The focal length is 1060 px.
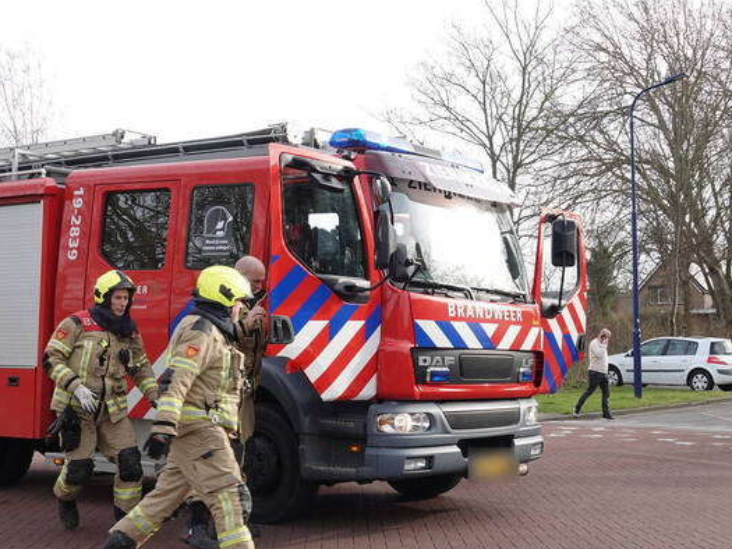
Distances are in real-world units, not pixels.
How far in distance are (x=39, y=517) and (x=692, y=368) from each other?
23.3 m

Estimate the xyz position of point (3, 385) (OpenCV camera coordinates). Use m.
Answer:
(-3.17, 0.98, 9.61)

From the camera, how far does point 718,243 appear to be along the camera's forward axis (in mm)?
43871

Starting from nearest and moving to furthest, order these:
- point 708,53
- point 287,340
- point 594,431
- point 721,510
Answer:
point 287,340 < point 721,510 < point 594,431 < point 708,53

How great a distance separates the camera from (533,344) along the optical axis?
890 centimetres

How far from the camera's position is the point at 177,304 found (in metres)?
8.37

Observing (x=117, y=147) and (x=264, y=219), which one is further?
(x=117, y=147)

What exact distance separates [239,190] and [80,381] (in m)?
1.81

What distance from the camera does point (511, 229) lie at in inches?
362

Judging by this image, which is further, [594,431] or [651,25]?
[651,25]

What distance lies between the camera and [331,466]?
7.80 meters

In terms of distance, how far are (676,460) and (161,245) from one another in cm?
773

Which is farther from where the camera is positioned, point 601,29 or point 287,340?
point 601,29

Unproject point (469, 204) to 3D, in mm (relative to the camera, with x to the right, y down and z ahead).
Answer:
(860, -585, 8751)

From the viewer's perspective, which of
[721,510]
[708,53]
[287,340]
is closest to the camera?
[287,340]

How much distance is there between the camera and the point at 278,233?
7896 millimetres

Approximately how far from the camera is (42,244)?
9398 mm

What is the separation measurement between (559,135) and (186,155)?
28.0m

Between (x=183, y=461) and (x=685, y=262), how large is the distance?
38846mm

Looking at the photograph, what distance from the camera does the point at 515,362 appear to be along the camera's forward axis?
28.2ft

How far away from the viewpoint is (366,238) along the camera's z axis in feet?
25.9

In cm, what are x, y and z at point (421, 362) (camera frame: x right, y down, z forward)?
(42, 66, 781)

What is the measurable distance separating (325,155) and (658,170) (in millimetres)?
32898
